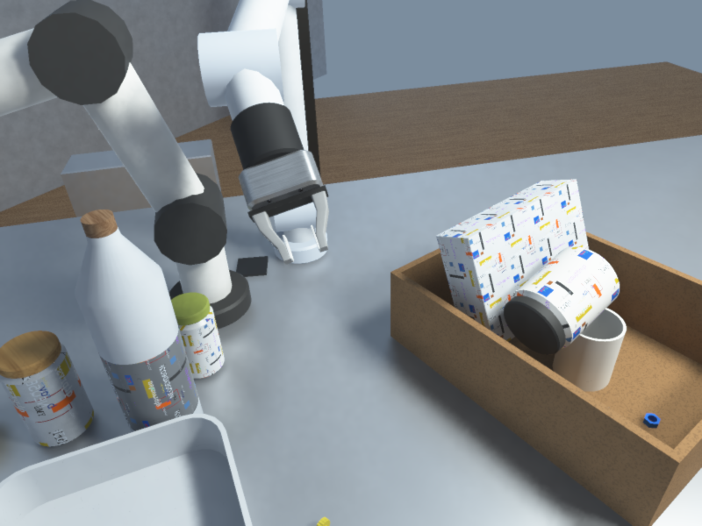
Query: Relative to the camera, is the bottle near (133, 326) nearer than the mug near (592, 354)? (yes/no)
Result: Yes
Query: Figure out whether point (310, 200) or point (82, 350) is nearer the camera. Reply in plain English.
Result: Point (310, 200).
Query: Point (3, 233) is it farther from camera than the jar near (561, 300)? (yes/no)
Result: Yes
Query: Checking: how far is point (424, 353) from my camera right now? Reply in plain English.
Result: Estimated at 76.2 cm.
